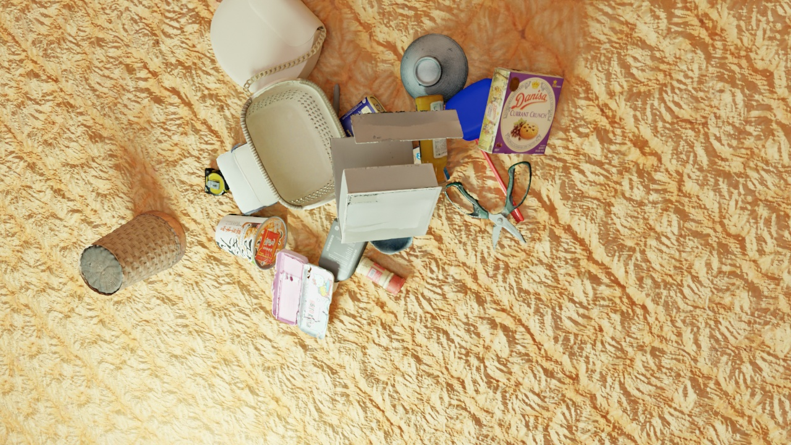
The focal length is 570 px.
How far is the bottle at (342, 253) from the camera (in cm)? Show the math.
Edges: (338, 219), (319, 265)
True size ~ 11.2 cm
Size in the image = sqrt((338 - 319)**2 + (265 - 219)**2) = 50 px
Distance from the camera = focal length * true size / size in the image = 570 * 11.2 / 50 = 127.7 cm
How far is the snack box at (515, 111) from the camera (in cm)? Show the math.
Edges: (528, 72), (510, 153)
True size ~ 15.2 cm
Size in the image = sqrt((528 - 510)**2 + (153 - 72)**2) = 83 px
Distance from the camera = focal length * true size / size in the image = 570 * 15.2 / 83 = 104.4 cm
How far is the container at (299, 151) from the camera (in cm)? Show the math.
Edges: (294, 79), (295, 209)
True size ~ 25.8 cm
Size in the image = sqrt((295 - 294)**2 + (209 - 79)**2) = 130 px
Distance from the camera = focal length * true size / size in the image = 570 * 25.8 / 130 = 113.1 cm
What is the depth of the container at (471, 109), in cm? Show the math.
Edges: (482, 79), (468, 141)
True size ~ 12.0 cm
Size in the image = sqrt((482 - 468)**2 + (141 - 79)**2) = 64 px
Distance from the camera = focal length * true size / size in the image = 570 * 12.0 / 64 = 106.9 cm
